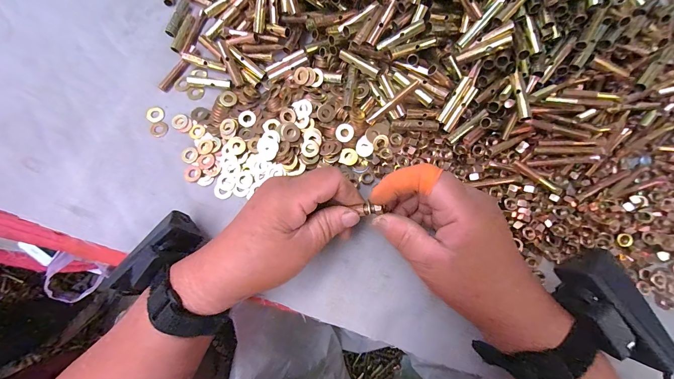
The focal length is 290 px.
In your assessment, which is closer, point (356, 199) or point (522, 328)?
point (522, 328)

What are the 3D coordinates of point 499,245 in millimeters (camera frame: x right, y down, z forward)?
(99, 34, 177)

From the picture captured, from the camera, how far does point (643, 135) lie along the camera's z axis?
0.878 feet

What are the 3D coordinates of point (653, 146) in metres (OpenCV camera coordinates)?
(0.296, -0.041, 0.270)

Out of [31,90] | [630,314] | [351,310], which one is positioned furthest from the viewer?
[31,90]

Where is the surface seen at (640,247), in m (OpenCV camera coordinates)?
(0.262, 0.050, 0.250)

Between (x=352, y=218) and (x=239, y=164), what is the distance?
128mm

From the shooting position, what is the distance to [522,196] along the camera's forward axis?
0.260m

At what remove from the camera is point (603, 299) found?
0.567 ft

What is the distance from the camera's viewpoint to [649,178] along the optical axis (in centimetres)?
26.8

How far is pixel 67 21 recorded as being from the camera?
11.56 inches

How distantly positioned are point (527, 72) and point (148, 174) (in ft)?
1.167

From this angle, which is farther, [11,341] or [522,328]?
[11,341]

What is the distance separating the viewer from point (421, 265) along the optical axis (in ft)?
0.636

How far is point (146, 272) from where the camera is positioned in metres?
0.214

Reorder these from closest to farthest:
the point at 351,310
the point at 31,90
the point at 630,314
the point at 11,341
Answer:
the point at 630,314, the point at 351,310, the point at 31,90, the point at 11,341

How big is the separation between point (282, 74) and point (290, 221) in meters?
0.172

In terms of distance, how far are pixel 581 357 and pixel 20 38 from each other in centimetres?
54.2

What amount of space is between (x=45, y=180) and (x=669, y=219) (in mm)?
554

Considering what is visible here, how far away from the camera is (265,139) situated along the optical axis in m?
0.278

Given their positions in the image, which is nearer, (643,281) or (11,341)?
(643,281)

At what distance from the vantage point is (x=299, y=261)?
0.204 meters
